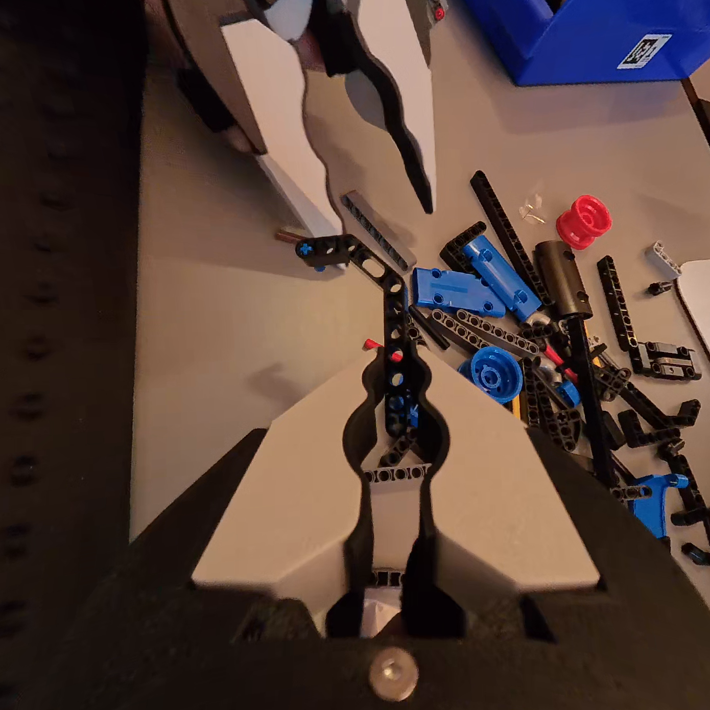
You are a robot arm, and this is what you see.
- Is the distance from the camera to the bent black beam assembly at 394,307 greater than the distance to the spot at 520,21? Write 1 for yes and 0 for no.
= 0
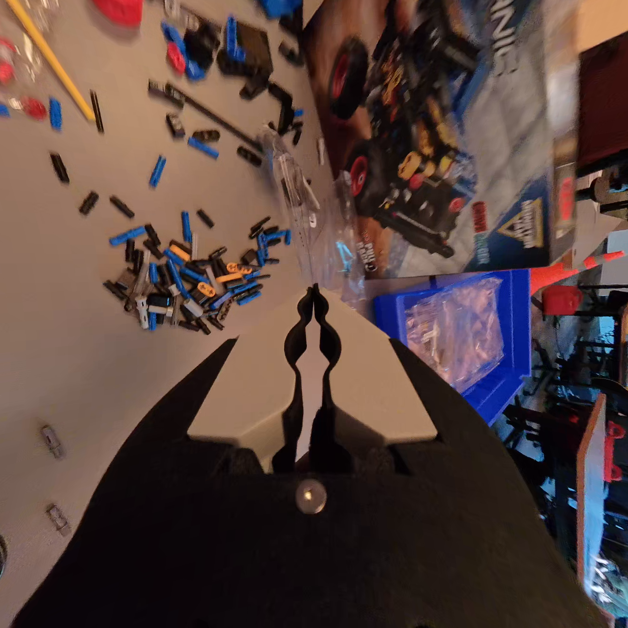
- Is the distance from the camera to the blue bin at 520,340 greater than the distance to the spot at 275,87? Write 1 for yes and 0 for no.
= 1
